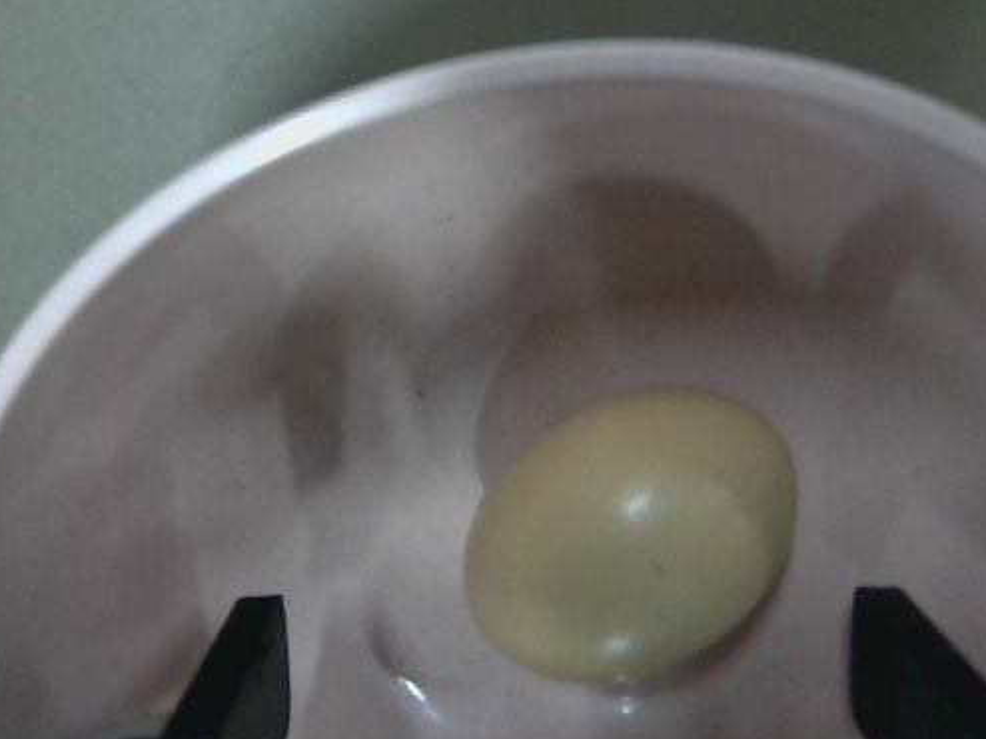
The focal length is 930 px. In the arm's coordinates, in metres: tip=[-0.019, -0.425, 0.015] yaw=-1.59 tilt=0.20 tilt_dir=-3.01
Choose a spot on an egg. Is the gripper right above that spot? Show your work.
Egg: at (637, 530)
Where the gripper would land: (562, 617)
Gap right in the picture ≈ 0.011 m
Gap up in the picture ≈ 0.025 m
Picture right, in the arm's axes = (cos(yaw), sin(yaw)) = (cos(-1.59), sin(-1.59)) = (-0.019, -1.000)
Picture up, in the arm's axes = (-sin(yaw), cos(yaw)) = (1.000, -0.019)
Move = gap right * picture right + gap up * picture up = 0.011 * (-0.019, -1.000) + 0.025 * (1.000, -0.019) = (0.025, -0.011) m
Goal = tip + move = (-0.019, -0.425) + (0.025, -0.011) = (0.006, -0.436) m
Length of the move = sqrt(0.025^2 + (-0.011)^2) = 0.027 m
Lined up (within 0.02 m)? 0.027 >= 0.02, so no
